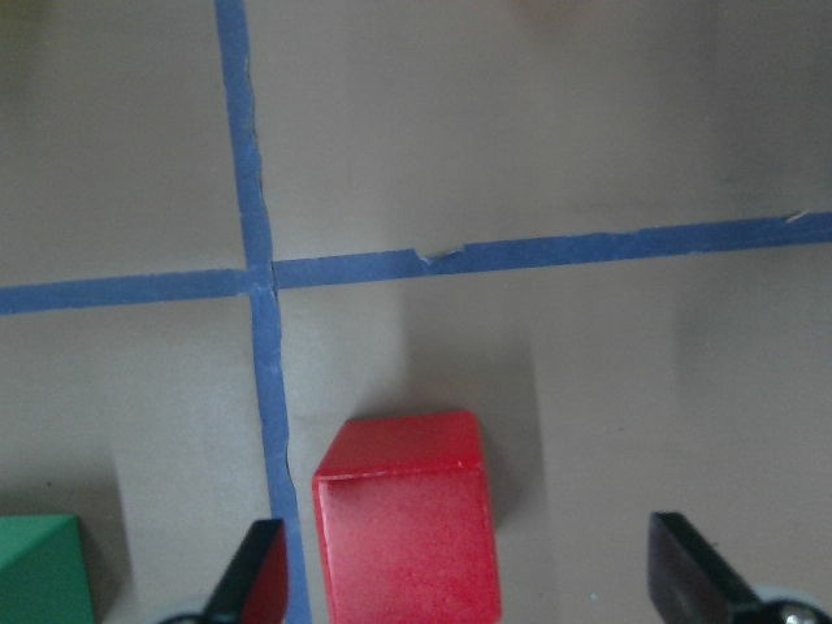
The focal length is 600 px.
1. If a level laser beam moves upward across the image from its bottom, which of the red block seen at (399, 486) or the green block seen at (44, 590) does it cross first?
the green block
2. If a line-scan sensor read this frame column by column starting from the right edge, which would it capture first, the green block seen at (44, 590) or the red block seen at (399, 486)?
the red block
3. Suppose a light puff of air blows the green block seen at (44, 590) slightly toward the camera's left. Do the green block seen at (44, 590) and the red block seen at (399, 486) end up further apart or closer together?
further apart
